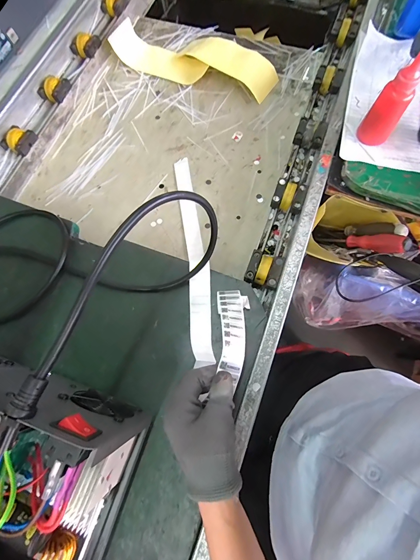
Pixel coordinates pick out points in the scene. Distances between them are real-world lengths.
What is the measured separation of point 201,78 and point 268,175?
30.8 centimetres

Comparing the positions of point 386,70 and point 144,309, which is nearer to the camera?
point 144,309

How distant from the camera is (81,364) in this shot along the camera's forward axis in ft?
1.222

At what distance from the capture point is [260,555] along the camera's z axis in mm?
269

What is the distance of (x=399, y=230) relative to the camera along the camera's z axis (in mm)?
434

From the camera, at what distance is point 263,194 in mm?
537

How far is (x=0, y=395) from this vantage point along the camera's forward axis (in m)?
0.219

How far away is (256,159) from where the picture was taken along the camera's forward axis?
568mm

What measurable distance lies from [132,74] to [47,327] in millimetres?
637

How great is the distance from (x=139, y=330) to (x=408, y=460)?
0.318 metres

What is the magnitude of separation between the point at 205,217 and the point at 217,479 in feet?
1.377

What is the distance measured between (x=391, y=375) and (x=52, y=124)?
2.627ft

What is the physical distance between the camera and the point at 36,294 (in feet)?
1.359

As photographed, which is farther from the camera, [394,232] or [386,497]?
[394,232]

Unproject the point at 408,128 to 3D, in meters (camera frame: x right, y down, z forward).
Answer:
(0.336, -0.257, 0.460)

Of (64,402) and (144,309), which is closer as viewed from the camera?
(64,402)

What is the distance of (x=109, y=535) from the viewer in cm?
30.8

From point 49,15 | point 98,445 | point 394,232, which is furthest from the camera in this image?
point 49,15

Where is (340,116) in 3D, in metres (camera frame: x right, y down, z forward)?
(0.232, -0.291, 0.484)

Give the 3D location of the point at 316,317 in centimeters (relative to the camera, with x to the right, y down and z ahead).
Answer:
(33.5, 11.8, 86.0)

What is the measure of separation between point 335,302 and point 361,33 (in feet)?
1.982

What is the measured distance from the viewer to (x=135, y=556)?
305mm

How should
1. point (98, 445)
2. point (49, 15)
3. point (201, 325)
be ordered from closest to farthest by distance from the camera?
point (98, 445), point (201, 325), point (49, 15)
